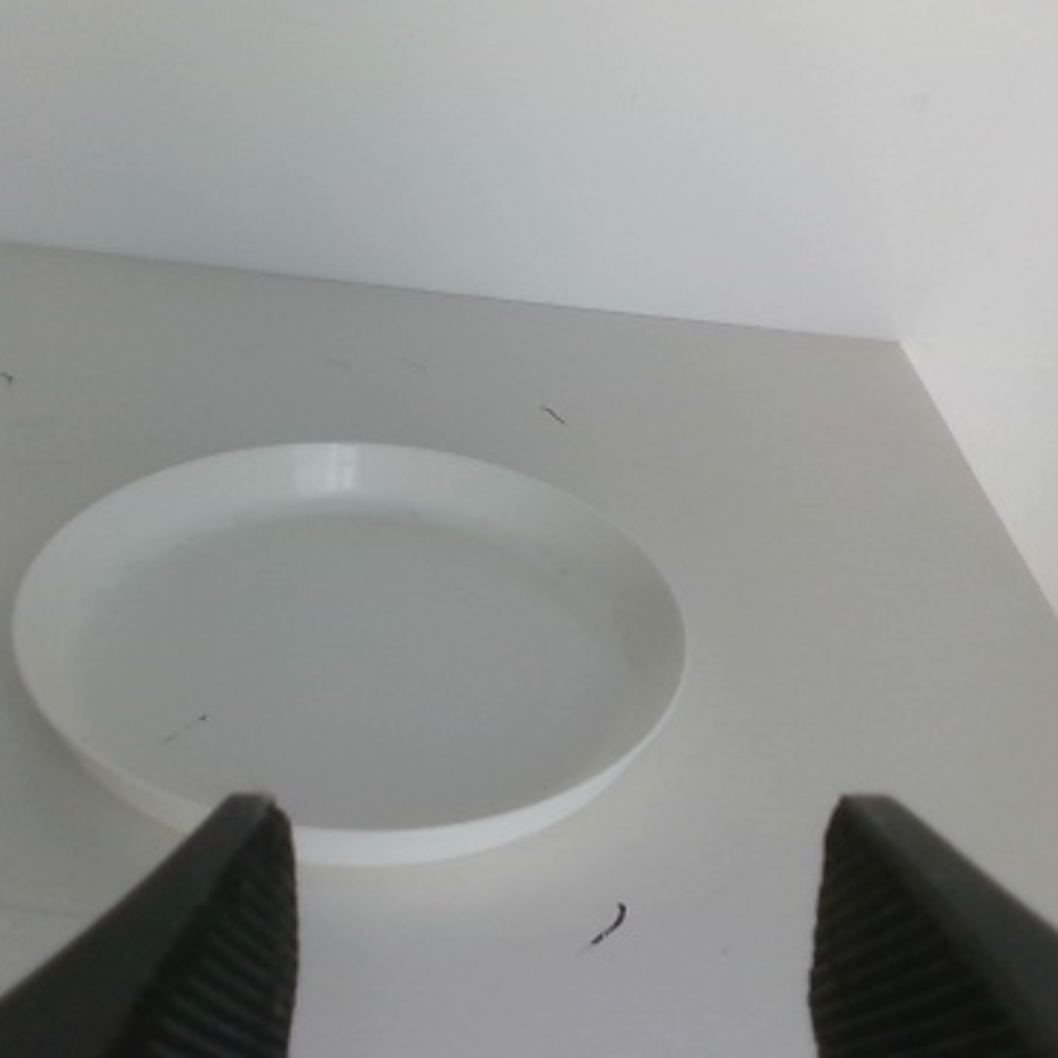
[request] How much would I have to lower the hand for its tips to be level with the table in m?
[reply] 0.149
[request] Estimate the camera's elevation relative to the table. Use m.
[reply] 0.236
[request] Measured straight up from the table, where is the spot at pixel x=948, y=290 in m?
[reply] 0.029
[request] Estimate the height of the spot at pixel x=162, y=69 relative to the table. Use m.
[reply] 0.088
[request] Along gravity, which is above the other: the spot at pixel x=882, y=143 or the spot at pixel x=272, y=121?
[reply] spot at pixel x=882, y=143
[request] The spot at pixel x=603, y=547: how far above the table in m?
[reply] 0.017
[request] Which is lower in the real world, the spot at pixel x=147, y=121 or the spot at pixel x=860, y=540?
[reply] spot at pixel x=860, y=540
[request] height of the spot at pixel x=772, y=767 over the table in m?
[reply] 0.000
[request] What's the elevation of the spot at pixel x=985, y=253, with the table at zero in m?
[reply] 0.049
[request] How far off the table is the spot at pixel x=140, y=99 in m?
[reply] 0.074
